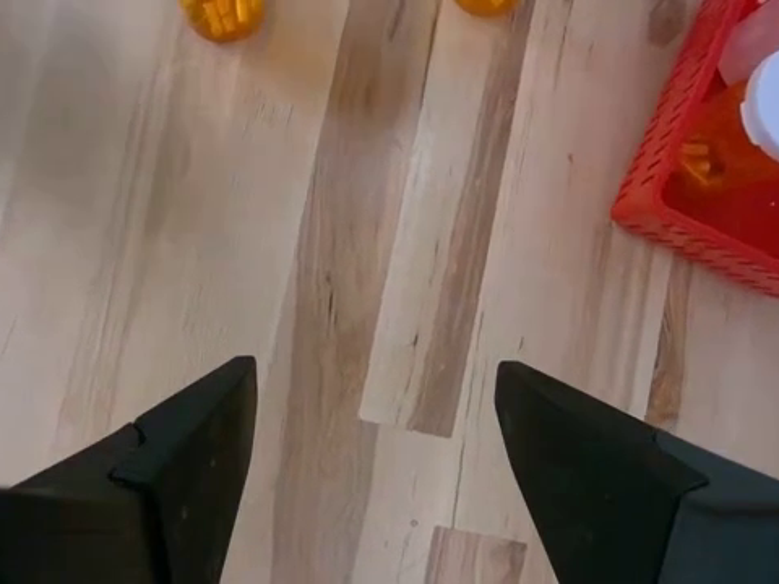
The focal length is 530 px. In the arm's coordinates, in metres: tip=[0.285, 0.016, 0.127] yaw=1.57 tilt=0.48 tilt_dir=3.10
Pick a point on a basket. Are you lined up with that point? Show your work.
Basket: at (766, 232)
Spot straight below the gripper: (355, 376)
Gap right in the image ≈ 0.194 m
Gap up in the image ≈ 0.065 m
Image right, in the arm's axes = (cos(yaw), sin(yaw)) = (cos(1.57), sin(1.57)) = (0.001, 1.000)
Image up, in the arm's axes = (-sin(yaw), cos(yaw)) = (-1.000, 0.001)
Move = gap right × image right + gap up × image up = 0.194 × (0.001, 1.000) + 0.065 × (-1.000, 0.001) = (-0.065, 0.194) m
New position = tip + move = (0.285, 0.016) + (-0.065, 0.194) = (0.220, 0.210) m
Length of the move = √((-0.065)² + 0.194²) = 0.205 m
Lined up (within 0.02 m)? 0.205 ≥ 0.02, so no
